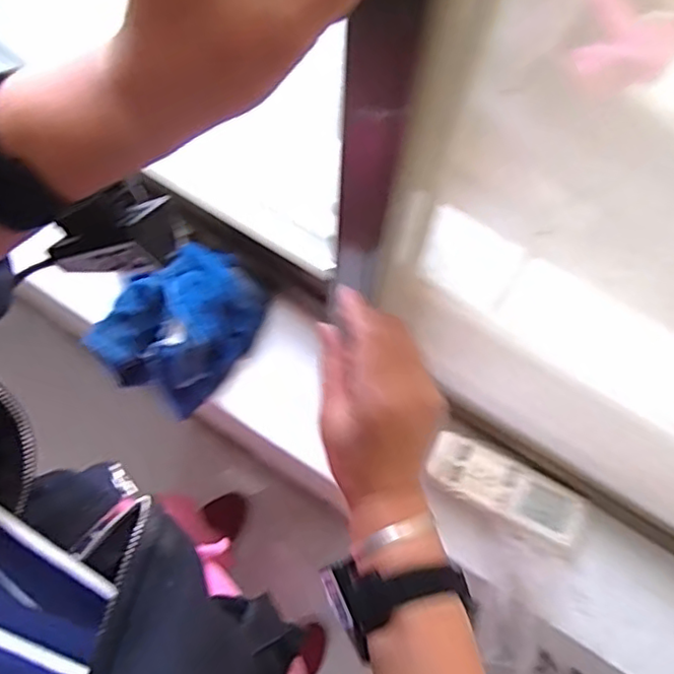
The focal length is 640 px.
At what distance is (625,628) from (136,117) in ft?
1.95

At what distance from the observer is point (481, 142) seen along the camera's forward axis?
3.942ft

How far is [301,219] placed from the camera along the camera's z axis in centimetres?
70.4

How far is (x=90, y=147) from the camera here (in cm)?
25.3

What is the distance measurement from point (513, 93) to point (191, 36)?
3.454 ft

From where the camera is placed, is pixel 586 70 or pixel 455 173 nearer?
pixel 586 70

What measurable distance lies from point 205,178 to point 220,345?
173 millimetres

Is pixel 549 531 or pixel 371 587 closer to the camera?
pixel 371 587

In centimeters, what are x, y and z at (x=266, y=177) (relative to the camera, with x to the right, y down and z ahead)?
(-7.3, -16.5, 65.9)

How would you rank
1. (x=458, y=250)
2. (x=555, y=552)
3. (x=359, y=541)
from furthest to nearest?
(x=458, y=250) → (x=555, y=552) → (x=359, y=541)

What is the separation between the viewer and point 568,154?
1.18 metres

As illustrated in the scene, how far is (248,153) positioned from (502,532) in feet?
1.43

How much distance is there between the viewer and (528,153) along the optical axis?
119.4 cm

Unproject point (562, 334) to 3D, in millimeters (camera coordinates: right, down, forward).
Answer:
(236, -3, 666)

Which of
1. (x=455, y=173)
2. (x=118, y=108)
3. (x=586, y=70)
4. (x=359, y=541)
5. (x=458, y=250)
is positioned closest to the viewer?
(x=118, y=108)

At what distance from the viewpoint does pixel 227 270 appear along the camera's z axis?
626mm

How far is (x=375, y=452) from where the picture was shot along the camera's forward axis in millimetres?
407

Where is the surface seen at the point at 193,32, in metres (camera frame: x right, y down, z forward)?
(-0.048, -0.102, 0.215)

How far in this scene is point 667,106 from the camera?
1.08 meters

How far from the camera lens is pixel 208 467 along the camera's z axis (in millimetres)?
1359

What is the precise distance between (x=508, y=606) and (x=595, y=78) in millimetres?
911

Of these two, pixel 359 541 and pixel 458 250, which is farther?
pixel 458 250

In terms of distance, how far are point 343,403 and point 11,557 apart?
203 millimetres
